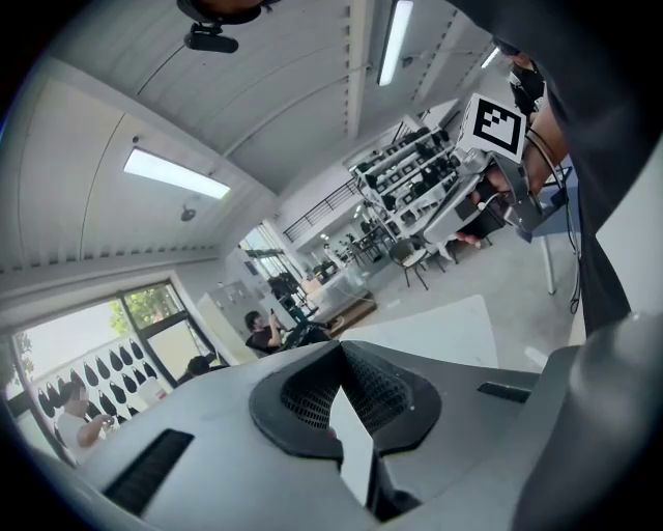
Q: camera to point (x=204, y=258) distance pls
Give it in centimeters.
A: The camera is 257.3 cm from point (x=204, y=258).
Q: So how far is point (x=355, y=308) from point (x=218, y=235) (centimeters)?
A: Roughly 307.4 cm in a straight line.
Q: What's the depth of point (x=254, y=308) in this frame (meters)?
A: Estimated at 2.602 m.
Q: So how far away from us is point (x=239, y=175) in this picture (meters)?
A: Its depth is about 1.686 m.
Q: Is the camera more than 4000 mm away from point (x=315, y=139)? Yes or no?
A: No
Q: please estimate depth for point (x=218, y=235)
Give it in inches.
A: Point (x=218, y=235) sits about 107.3 in away.
